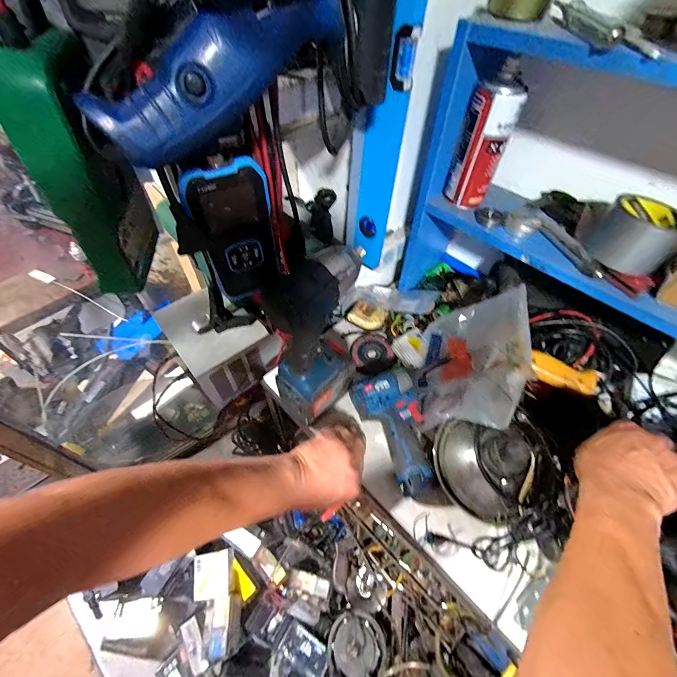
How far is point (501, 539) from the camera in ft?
1.391

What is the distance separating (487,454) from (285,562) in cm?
96.2

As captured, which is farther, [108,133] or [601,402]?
[601,402]

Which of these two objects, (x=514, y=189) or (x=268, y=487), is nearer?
(x=268, y=487)

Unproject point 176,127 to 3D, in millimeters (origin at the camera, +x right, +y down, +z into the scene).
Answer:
(-106, -139, 213)

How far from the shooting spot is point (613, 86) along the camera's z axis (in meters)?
0.441

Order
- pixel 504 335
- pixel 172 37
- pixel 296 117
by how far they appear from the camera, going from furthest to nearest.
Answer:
pixel 504 335 → pixel 296 117 → pixel 172 37

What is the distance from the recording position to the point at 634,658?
21.0cm

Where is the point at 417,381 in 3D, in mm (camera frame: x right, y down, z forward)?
(132, 73, 545)

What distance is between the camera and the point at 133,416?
126.5cm

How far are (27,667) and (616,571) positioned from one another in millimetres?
1640

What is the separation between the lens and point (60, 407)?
1.582 meters

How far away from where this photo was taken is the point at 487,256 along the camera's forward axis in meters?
0.680

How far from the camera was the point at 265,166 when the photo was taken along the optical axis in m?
0.333

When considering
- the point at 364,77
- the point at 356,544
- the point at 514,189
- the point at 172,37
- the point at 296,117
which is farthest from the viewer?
the point at 356,544

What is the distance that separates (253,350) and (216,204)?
0.372 meters

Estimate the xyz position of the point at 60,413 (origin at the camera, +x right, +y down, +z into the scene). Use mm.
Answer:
(-1376, 370, 1602)

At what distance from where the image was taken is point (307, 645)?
981mm

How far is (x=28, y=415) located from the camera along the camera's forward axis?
4.996 ft

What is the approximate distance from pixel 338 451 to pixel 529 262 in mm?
384

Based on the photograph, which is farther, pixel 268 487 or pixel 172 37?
pixel 268 487

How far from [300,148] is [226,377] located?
1.474 feet

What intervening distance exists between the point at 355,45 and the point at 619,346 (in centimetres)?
56.3
